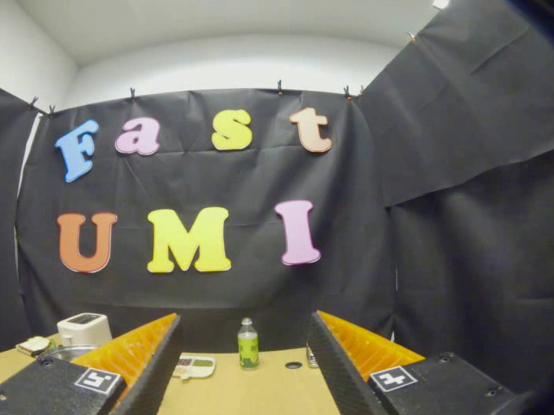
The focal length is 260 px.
- how far the green bottle at (248, 344) from the small tray at (195, 366)
I need it in millimetres. A rough figure will do.
- The estimated distance from the small tray at (195, 366) to the green bottle at (248, 344) is 206 millimeters.
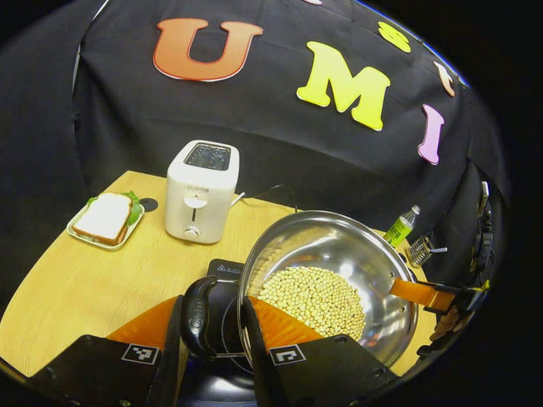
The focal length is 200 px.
- how far the surface at (276, 153) from the toaster at (201, 192)
I need it in millimetres. A rough figure will do.
- The estimated distance from the toaster at (201, 192) to the surface at (276, 153) is 356 millimeters.
